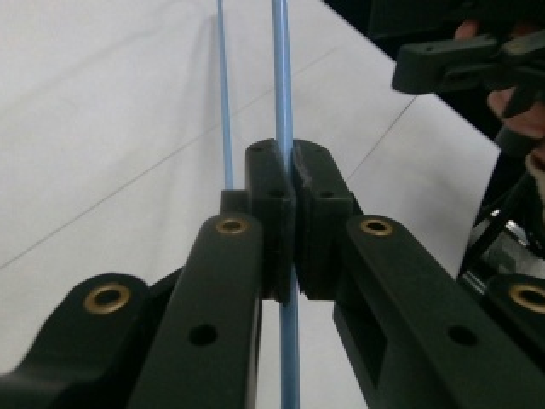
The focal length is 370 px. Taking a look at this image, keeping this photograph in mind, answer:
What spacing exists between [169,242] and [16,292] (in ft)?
0.234

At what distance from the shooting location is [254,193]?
0.295 feet

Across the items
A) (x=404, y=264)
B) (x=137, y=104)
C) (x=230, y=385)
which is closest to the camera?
(x=230, y=385)

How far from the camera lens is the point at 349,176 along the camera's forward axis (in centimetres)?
28.4

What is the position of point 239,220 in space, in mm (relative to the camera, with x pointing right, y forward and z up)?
(-7, 81, -4)

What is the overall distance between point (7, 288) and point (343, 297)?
146 millimetres

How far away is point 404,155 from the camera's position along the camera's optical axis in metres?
0.328

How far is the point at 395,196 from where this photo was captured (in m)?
0.295

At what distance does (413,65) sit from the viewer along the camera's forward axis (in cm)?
17.0

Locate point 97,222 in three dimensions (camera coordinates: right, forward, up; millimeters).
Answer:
(-89, 185, -9)

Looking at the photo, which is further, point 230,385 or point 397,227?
point 397,227

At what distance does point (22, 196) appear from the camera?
0.175 m

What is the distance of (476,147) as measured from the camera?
1.275ft

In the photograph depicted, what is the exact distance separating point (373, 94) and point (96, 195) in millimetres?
273

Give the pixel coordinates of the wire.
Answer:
(280, 69)

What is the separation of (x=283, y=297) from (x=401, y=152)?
0.267m

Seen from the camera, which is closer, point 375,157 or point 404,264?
point 404,264

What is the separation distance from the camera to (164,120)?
236 mm
